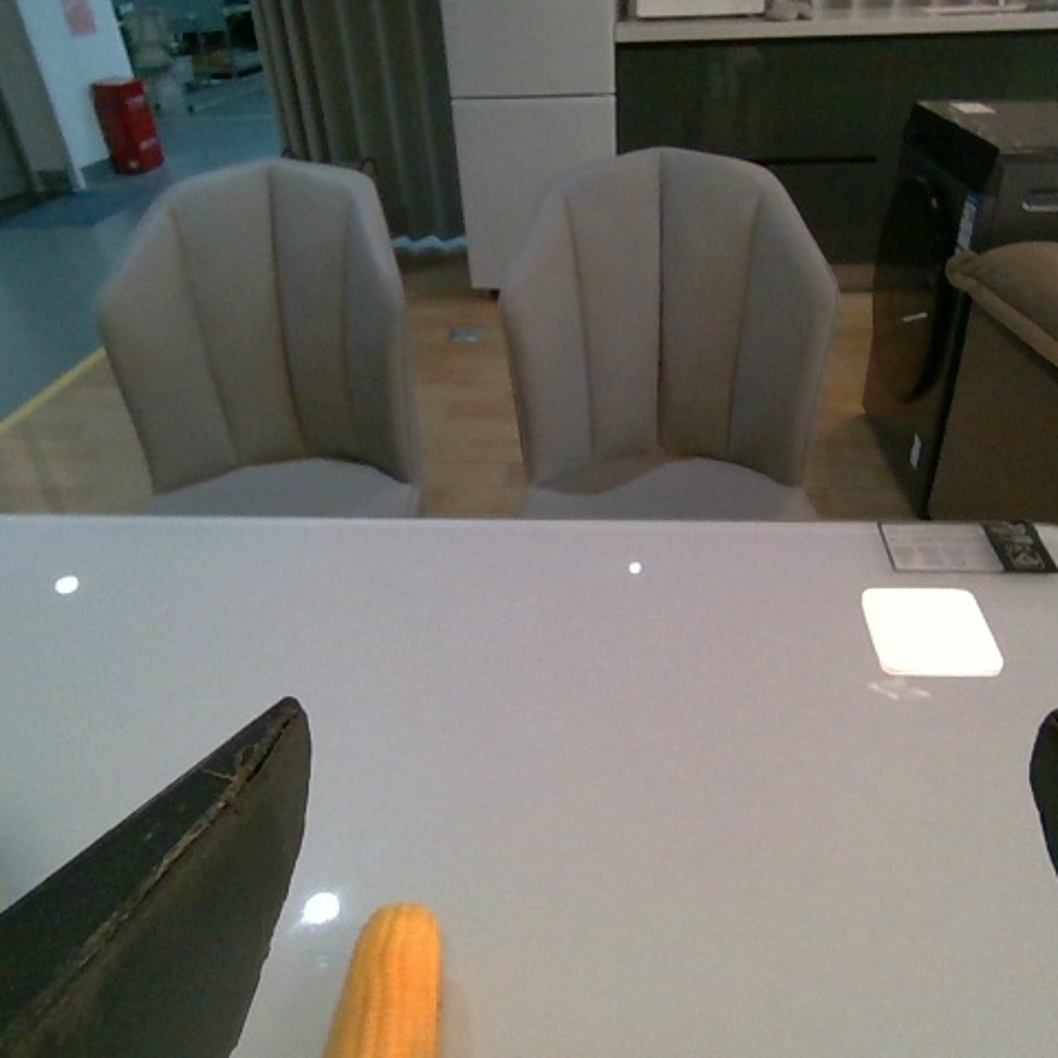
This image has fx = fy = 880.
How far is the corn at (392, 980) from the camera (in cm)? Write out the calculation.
Real size ≈ 4.0 cm
Edge pixels: (347, 980), (439, 980)
Size in pixels = 439 - 347 = 92 px
Distance = focal length × real size / size in pixels = 880 × 4.0 / 92 = 38.3 cm
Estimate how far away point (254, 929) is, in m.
0.086
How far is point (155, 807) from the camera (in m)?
0.079
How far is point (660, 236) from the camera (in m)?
1.141
